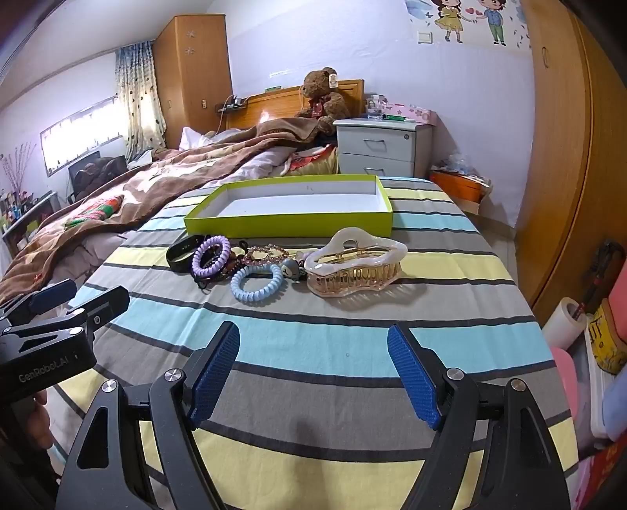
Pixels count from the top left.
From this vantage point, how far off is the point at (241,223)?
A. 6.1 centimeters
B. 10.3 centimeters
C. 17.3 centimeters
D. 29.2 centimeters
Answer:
D.
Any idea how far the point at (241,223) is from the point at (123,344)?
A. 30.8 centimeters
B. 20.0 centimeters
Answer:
B.
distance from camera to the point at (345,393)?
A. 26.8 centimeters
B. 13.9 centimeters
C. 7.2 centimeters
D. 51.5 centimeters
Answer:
B.
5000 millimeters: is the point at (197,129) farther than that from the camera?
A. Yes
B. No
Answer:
B.
